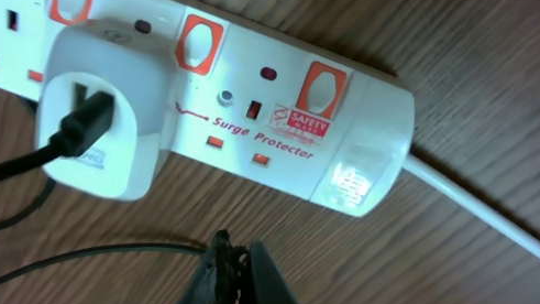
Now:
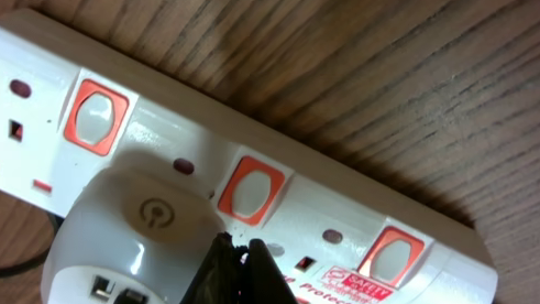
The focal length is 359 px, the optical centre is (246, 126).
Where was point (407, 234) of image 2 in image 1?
[330, 66]
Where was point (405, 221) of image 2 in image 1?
[327, 58]
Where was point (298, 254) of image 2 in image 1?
[245, 100]
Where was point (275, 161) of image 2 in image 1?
[214, 16]
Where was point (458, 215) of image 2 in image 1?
[381, 66]
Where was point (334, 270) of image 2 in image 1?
[278, 110]
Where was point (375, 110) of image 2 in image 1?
out of view
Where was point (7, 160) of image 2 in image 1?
[6, 52]
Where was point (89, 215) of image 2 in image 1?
[68, 36]
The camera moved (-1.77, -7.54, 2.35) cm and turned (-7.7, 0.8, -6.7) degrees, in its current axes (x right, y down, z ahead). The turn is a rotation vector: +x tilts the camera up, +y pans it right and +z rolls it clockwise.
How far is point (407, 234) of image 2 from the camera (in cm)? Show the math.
In image 1: (330, 66)
Lens distortion: small
Without the rotation = (330, 66) rotated by (7.7, -0.8, 6.7) degrees = (337, 26)
Disparity in y = 26 - 234 = -208 px
Pixels from centre = 26 - 126 = -100 px
Depth = (focal length * move down - pixels from centre * move ahead) / disparity = (359 * (-7.54) - (-100) * 2.35) / (-208) = (-2706.86 - (-235)) / (-208) = -2471.86 / (-208) = 11.9 cm
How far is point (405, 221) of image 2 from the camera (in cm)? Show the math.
In image 1: (327, 58)
Lens distortion: small
Without the rotation = (327, 58) rotated by (7.7, -0.8, 6.7) degrees = (335, 17)
Disparity in y = 17 - 221 = -204 px
Pixels from centre = 17 - 126 = -109 px
Depth = (focal length * move down - pixels from centre * move ahead) / disparity = (359 * (-7.54) - (-109) * 2.35) / (-204) = (-2706.86 - (-256.15)) / (-204) = -2450.71 / (-204) = 12.0 cm
